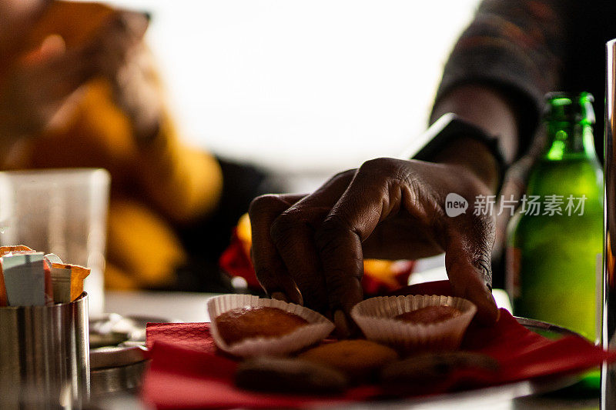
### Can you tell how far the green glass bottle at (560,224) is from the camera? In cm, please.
54.7 centimetres, roughly.

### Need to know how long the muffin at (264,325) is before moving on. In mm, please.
Best guess, 64 millimetres.

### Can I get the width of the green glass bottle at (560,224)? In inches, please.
Just about 2.3 inches.

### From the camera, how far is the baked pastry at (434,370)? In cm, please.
The depth is 36.7 centimetres.

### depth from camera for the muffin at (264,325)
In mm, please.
About 445 millimetres from the camera.

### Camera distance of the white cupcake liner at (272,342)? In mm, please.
412 millimetres.

